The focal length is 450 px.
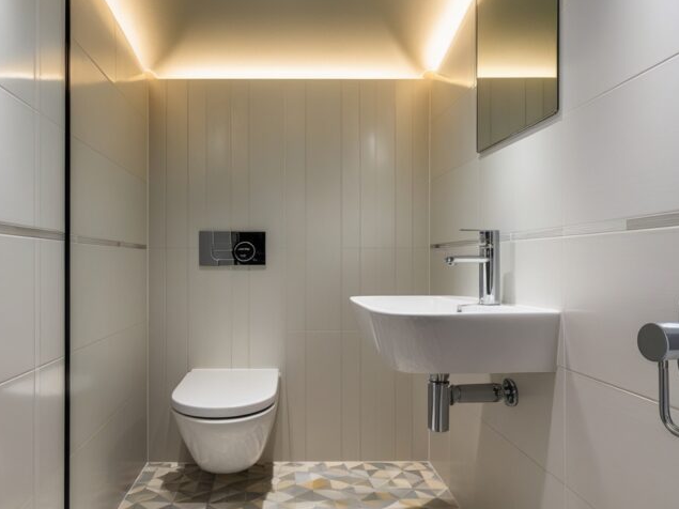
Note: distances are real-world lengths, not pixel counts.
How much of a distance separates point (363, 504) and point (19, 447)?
1.31 metres

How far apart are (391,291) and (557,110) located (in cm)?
122

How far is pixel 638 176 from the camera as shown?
0.96 metres

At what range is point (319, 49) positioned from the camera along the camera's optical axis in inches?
86.2

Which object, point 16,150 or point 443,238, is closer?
point 16,150

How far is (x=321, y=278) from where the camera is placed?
2.26m

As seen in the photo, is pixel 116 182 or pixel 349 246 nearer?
pixel 116 182

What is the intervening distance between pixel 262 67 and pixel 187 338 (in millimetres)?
1395

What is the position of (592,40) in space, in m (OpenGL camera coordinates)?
(0.59, 0.50, -1.12)

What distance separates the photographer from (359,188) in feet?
7.49

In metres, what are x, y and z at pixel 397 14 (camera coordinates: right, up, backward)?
(0.25, 1.05, -2.05)

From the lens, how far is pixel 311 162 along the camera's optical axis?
7.44 feet

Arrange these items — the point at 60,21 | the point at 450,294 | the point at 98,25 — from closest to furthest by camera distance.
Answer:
1. the point at 60,21
2. the point at 98,25
3. the point at 450,294

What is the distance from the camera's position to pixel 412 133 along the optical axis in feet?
7.58

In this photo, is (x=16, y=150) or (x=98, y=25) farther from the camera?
(x=98, y=25)

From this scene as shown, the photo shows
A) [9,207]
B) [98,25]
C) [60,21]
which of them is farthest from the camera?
[98,25]

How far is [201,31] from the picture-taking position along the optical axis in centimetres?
205

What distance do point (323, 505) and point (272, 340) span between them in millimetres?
770

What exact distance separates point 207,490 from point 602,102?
2002mm

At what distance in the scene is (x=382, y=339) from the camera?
1227mm

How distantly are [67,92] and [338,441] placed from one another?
187 centimetres

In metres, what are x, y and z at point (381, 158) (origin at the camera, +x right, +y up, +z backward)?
(0.20, 0.47, -2.30)

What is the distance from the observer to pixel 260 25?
2046 millimetres
